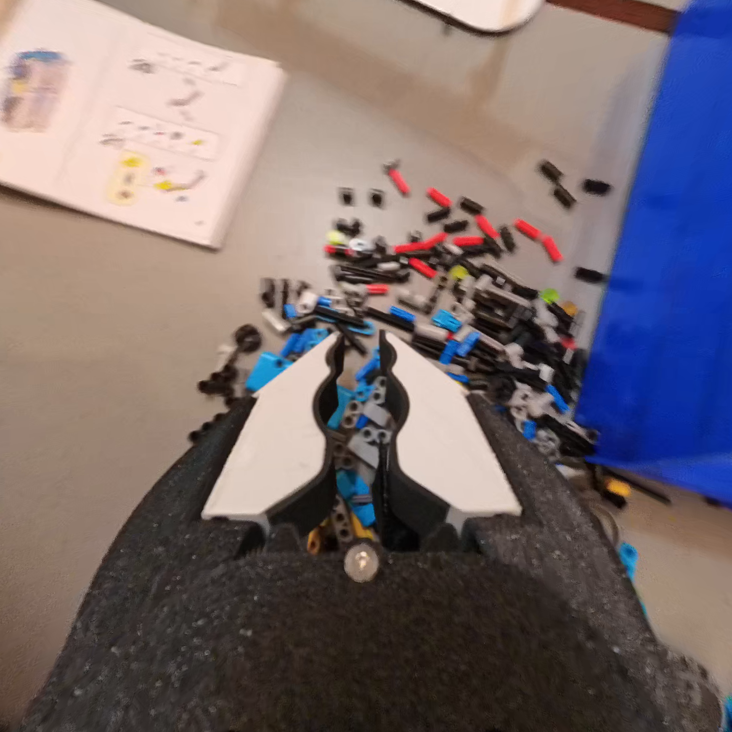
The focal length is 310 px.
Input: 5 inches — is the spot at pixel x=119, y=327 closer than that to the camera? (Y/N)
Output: N
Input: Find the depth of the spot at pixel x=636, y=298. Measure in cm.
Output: 14.5 centimeters, roughly.
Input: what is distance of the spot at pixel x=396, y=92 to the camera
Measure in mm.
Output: 196 millimeters or so.
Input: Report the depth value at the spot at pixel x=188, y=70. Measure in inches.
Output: About 7.8 inches from the camera.
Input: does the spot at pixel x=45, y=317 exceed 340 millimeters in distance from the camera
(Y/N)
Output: N
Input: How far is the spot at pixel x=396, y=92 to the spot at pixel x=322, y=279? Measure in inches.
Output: About 5.2 inches.
